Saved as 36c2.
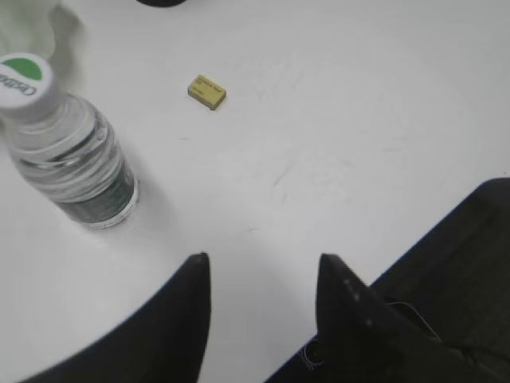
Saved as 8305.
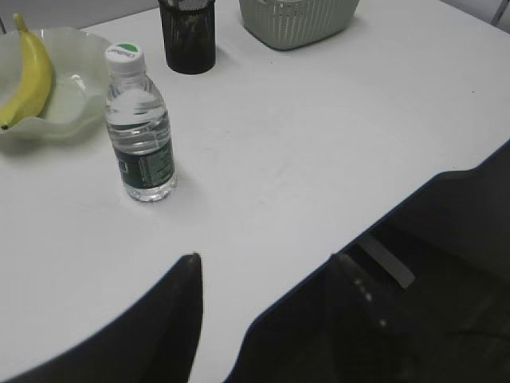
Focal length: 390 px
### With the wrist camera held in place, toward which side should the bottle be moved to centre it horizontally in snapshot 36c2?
Right.

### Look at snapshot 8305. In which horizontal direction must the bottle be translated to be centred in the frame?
Right.

